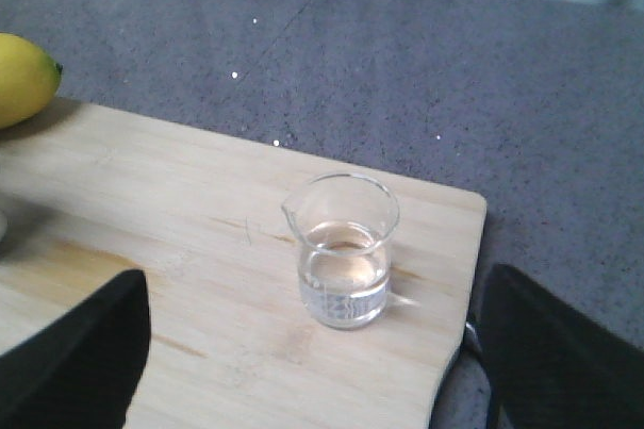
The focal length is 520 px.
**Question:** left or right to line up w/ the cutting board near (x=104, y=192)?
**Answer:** left

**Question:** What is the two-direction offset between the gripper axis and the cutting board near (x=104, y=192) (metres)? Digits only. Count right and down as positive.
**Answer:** -0.133, 0.061

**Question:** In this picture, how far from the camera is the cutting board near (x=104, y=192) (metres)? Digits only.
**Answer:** 0.325

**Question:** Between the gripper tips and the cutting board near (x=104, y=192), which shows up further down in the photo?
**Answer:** the gripper tips

